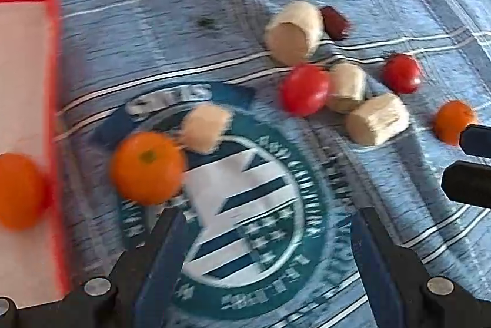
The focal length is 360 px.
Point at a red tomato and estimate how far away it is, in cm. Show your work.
Position in the image: (304, 89)
Opposite edges: (299, 117), (308, 63)
Size in the image = √((308 - 299)² + (117 - 63)²) = 55 px
Actual size ≈ 3.4 cm
Distance = focal length · actual size / size in the image = 360 · 3.4 / 55 = 22.3 cm
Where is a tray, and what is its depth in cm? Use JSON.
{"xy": [2, 103], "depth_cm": 16.4}
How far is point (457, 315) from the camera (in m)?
0.062
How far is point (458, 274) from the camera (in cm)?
21.2
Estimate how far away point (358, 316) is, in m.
0.182
